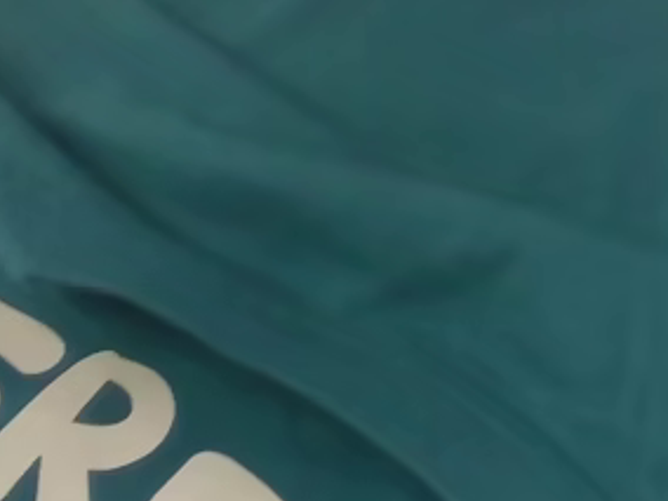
1. I want to know how far the spot at (x=342, y=102) is from the camera. Report lengths in mm. Roughly is fine.
Its depth is about 388 mm.
2. I want to know how far the spot at (x=638, y=408) is from the camera. Report lengths in mm. Roughly is fine.
Its depth is about 325 mm.
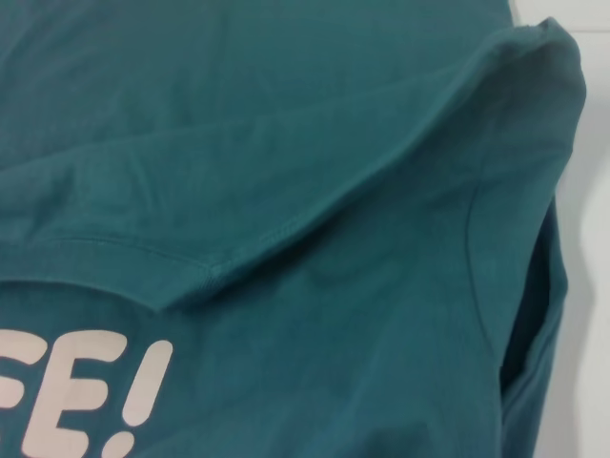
3. I want to know how far the spot at (x=213, y=393) is from the camera. Report lengths in mm. Roughly is fine.
Its depth is about 232 mm.
4. I want to know how far the spot at (x=421, y=158) is from the camera. Report lengths in mm. Roughly is fine.
Its depth is about 252 mm.
